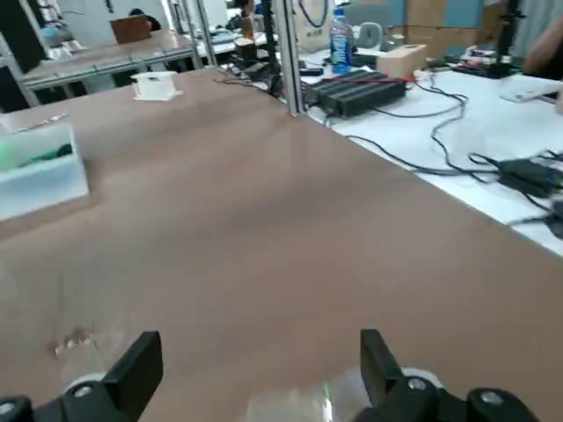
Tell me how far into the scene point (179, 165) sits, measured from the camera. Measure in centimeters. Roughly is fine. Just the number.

86

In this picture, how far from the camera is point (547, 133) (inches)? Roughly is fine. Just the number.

29

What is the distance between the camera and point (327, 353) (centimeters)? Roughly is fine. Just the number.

37

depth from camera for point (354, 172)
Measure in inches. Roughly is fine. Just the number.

27

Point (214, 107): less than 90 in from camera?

yep

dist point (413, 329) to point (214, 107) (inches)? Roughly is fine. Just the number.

43

